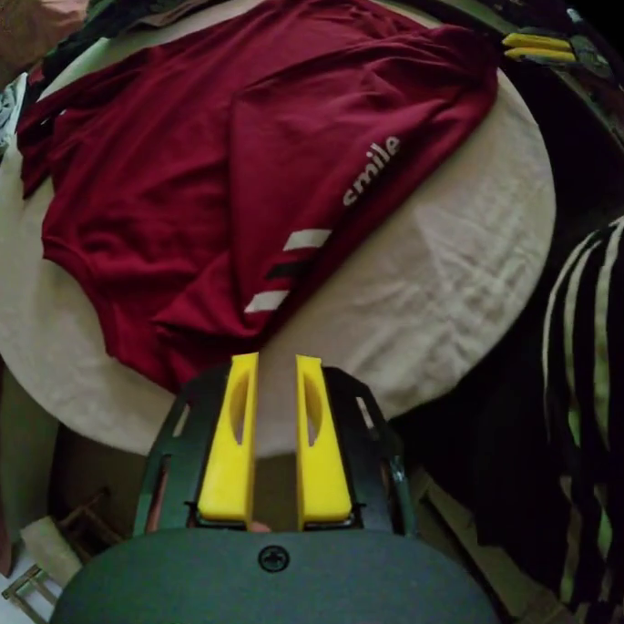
Give the 3D distance separating pixel 470,240 and pixel 485,245. 18 mm
Give the 3D distance separating pixel 85,401 and pixel 462,298. 360 mm
Give the 3D distance separating pixel 262,315 and pixel 377,223. 116 mm
